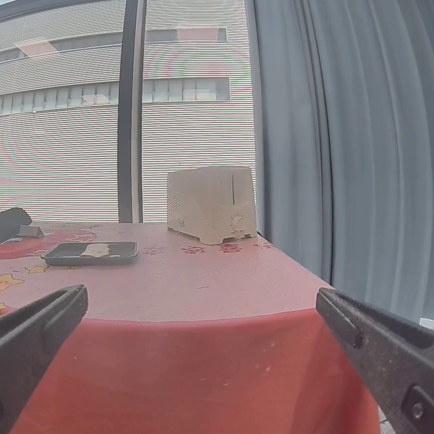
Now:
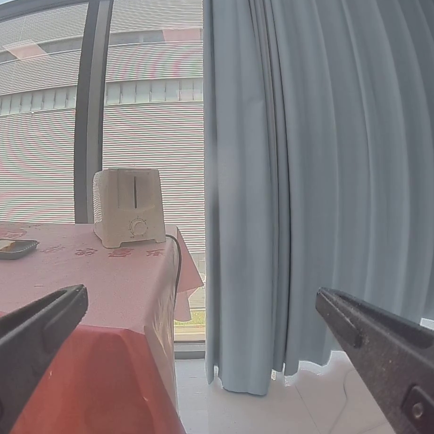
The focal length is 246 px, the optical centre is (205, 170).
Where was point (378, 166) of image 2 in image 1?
[406, 165]
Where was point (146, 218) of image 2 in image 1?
[244, 214]
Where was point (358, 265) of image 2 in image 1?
[389, 257]
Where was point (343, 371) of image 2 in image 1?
hidden
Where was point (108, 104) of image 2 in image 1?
[149, 102]
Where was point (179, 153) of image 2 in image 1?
[224, 152]
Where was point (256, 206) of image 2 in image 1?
[306, 203]
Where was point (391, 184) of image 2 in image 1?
[416, 181]
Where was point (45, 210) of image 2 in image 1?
[82, 210]
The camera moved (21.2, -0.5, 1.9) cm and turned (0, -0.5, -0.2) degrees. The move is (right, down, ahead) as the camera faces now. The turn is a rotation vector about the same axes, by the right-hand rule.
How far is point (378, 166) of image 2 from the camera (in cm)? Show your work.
In image 1: (406, 165)
Lens distortion: too large to triangulate
Depth by eye ≈ 98.9 cm
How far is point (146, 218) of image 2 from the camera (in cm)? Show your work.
In image 1: (244, 214)
Lens distortion: small
Corrected for the turn = (244, 214) rotated by (0, 0.5, 0.2) degrees = (246, 214)
Parallax in x = 246 - 146 = 100 px
Pixels from centre = 246 - 205 = 41 px
Depth = (focal length * move right - pixels from centre * move ahead) / parallax = (246 * 21.2 - 41 * 1.9) / 100 = (5215.2 - 77.9) / 100 = 5137.3 / 100 = 51.4 cm
